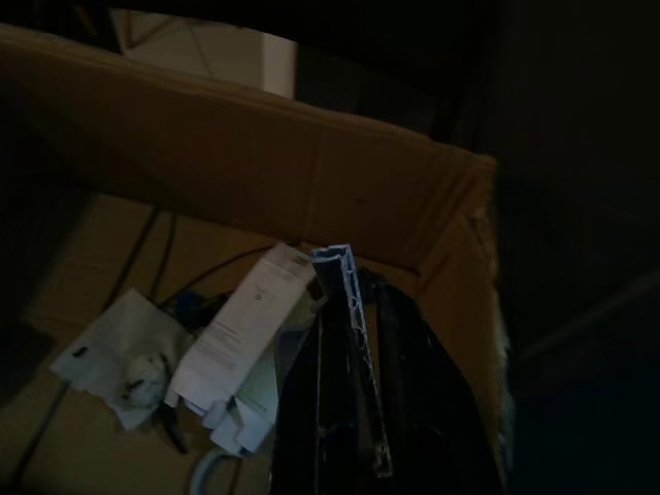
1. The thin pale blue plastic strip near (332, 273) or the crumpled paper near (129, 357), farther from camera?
crumpled paper
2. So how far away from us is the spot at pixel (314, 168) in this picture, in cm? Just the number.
34.2
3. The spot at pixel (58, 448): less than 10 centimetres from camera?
No.
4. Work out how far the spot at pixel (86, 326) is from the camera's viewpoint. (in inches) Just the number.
14.8
